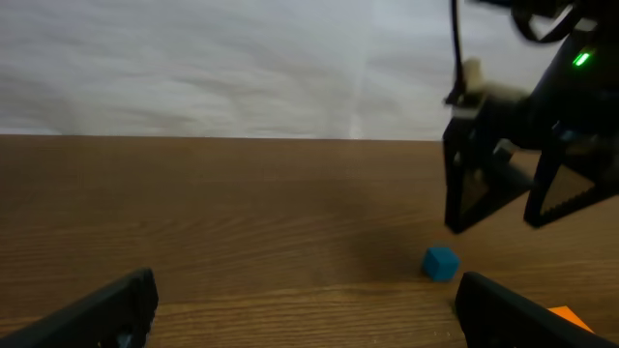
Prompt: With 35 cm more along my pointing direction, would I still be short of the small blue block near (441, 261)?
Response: No

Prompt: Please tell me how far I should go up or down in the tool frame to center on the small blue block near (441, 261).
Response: 16.2 cm down

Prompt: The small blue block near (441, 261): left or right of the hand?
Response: Right

